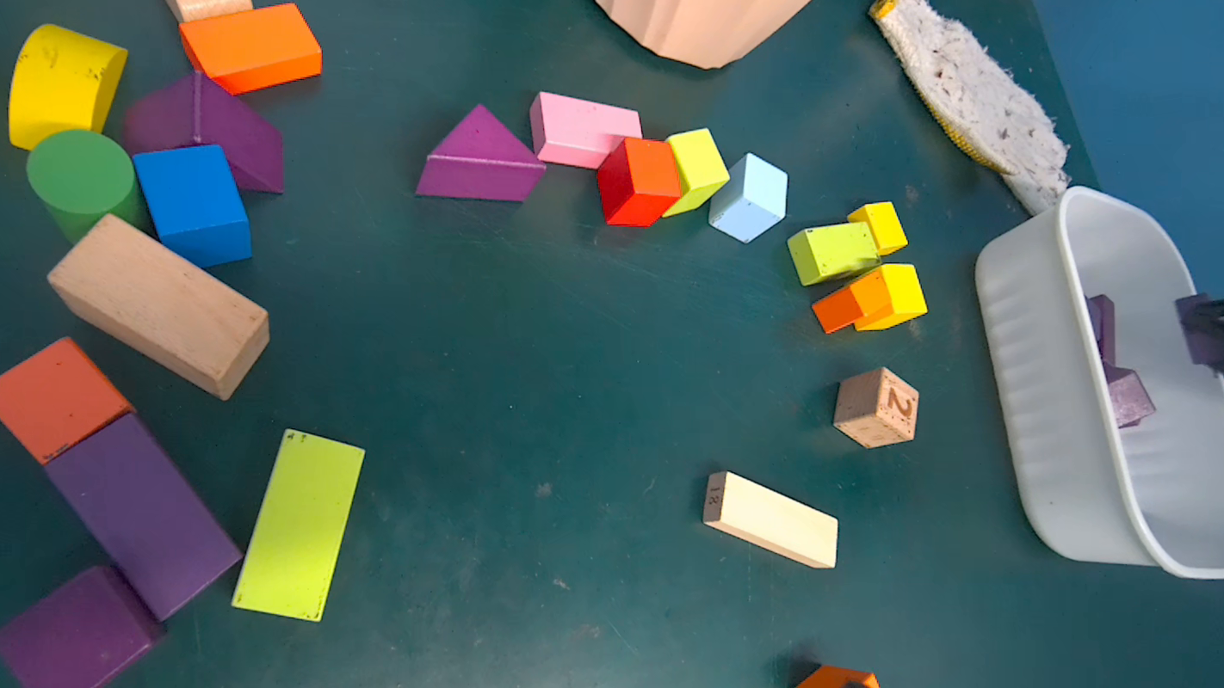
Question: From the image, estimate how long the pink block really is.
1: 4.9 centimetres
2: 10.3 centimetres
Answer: 1

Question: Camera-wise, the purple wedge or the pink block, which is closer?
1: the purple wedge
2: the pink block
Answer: 1

